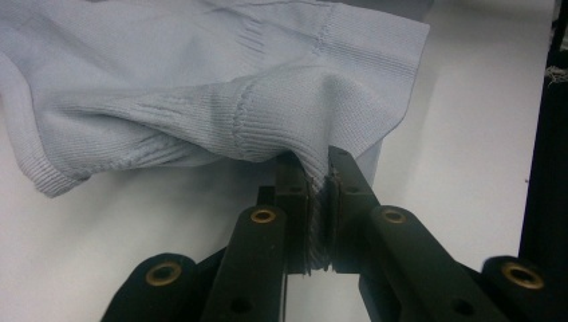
What distance separates point (294, 305) from the camera?
[A] 91 millimetres
[B] 147 millimetres
B
Going by depth from the camera, is point (428, 264) the nearer one relative to point (545, 216)?
[A] Yes
[B] No
A
Is the gap between the camera and point (209, 248) smaller than 80 millimetres?
[A] No
[B] Yes
A
Estimate depth: point (200, 220).
[A] 167 millimetres
[B] 269 millimetres
A
What depth would a depth sensor at the camera report for point (340, 239)?
[A] 43 millimetres
[B] 81 millimetres
[C] 150 millimetres
[D] 23 millimetres
B
